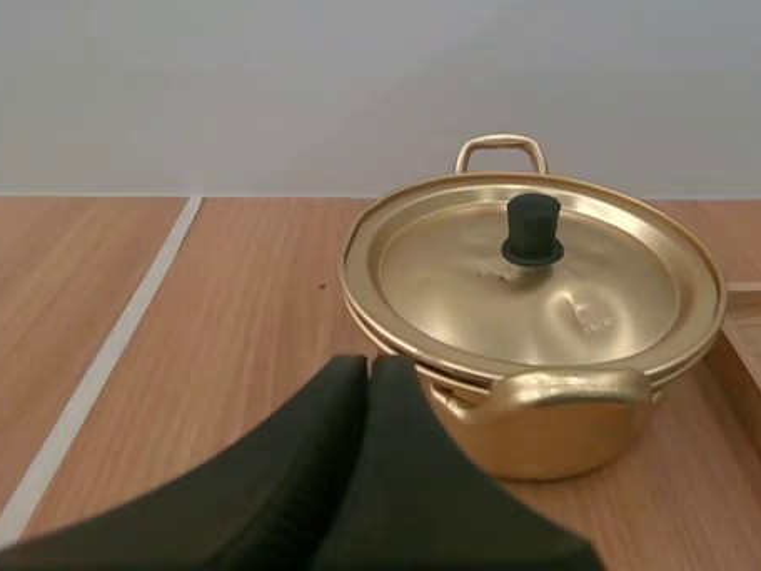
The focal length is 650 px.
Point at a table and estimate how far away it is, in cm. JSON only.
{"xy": [30, 324], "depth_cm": 34.9}
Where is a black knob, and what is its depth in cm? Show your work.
Pixel: (531, 229)
Endpoints: (532, 192), (532, 267)
Size in the image = 267 - 192 = 75 px
True size ≈ 3.3 cm
Depth = focal length · true size / size in the image = 650 · 3.3 / 75 = 28.6 cm
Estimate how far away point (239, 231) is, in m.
0.443
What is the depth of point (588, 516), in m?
0.259
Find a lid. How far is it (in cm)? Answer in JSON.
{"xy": [448, 274], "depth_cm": 27.8}
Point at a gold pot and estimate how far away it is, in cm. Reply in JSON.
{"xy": [564, 433], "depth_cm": 22.4}
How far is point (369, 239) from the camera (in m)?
0.301
